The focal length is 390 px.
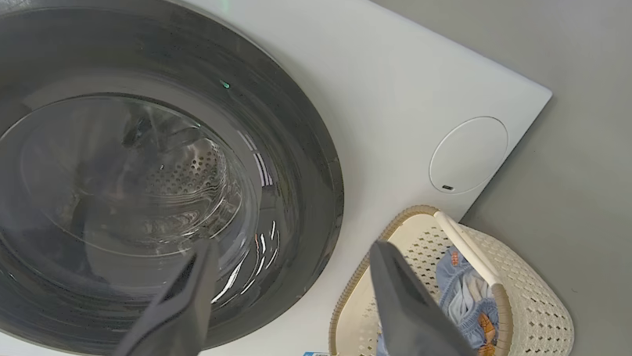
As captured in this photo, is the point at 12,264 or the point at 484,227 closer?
the point at 12,264

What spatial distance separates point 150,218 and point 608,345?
0.52 meters

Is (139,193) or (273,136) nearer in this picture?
(273,136)

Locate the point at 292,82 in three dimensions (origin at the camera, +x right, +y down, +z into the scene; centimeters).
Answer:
(-2.1, -8.2, 33.6)

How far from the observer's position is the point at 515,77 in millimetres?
455

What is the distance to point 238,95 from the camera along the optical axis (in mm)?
342

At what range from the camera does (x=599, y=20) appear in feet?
1.56

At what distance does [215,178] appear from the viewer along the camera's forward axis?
46.2cm

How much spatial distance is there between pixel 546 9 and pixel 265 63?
1.434 ft

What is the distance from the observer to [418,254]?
0.53 meters

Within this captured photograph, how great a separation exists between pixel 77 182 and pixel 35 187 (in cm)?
4.3

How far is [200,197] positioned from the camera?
47.6 centimetres

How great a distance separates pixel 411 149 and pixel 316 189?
134 mm

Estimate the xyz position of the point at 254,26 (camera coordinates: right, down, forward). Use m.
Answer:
(-0.055, -0.137, 0.349)

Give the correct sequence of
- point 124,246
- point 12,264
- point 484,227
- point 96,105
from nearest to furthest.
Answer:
point 96,105, point 12,264, point 124,246, point 484,227

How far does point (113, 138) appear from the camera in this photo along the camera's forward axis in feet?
1.32

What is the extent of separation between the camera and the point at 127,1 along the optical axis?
0.891ft

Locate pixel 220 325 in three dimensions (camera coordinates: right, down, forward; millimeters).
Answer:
(-127, 196, 502)

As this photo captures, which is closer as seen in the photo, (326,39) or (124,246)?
(326,39)

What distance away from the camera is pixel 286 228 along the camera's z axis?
1.444 ft

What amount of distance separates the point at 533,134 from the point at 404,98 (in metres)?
0.20

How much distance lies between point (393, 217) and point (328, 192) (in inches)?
5.57

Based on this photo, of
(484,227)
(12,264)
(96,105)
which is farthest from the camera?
(484,227)
